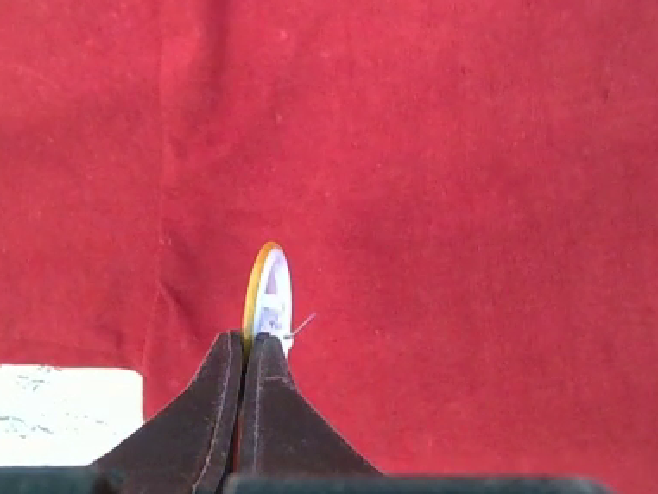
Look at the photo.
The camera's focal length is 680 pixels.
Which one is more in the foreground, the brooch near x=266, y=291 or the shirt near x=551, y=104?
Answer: the brooch
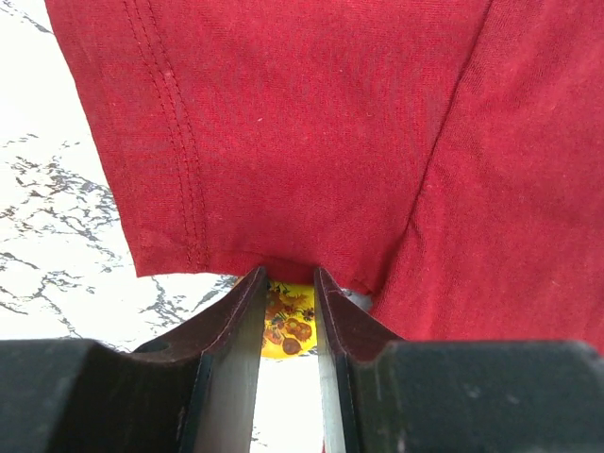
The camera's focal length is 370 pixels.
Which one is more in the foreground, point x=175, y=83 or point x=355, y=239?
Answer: point x=175, y=83
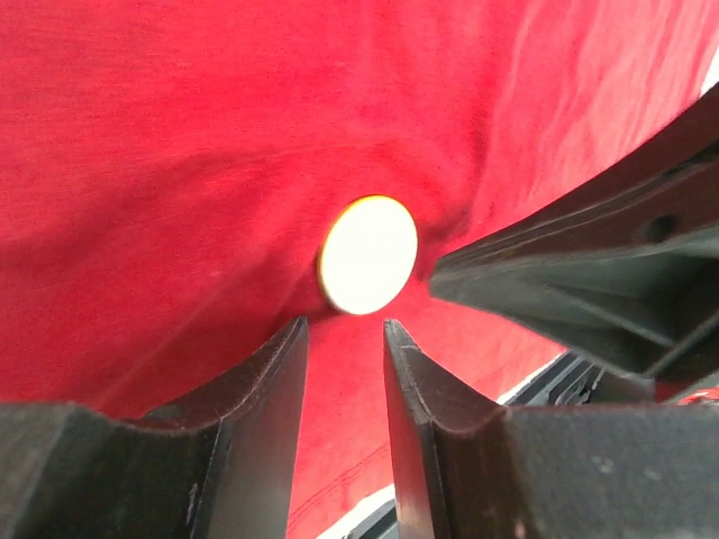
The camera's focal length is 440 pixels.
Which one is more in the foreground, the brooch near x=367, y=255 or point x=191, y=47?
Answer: point x=191, y=47
